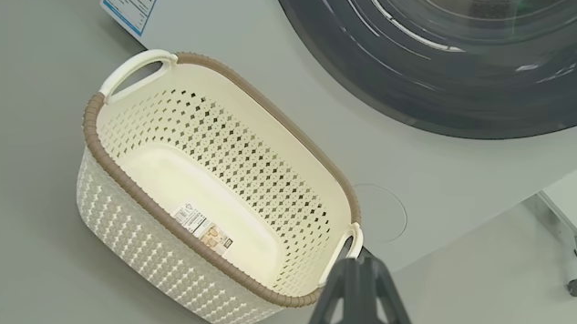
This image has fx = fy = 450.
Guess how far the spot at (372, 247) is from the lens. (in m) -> The spot at (372, 247) sits about 0.680 m away.
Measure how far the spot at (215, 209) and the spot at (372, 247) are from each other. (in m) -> That's roughly 0.247 m.
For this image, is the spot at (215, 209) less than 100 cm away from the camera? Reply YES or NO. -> YES
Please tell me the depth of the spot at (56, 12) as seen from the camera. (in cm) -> I'd say 66.8 cm.
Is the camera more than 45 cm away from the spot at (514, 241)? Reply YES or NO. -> YES
